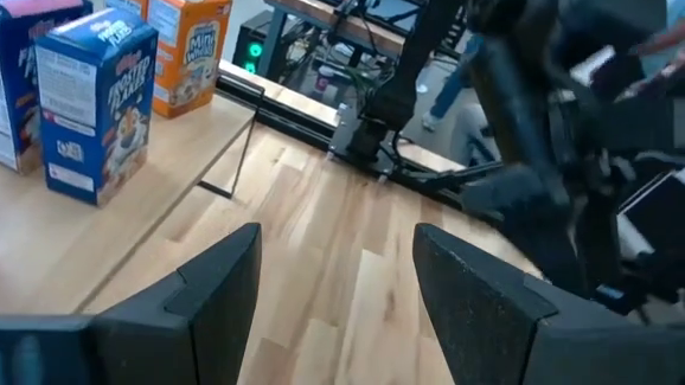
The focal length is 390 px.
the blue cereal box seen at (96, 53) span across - 7.7 cm
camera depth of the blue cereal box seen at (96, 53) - 22.1 cm
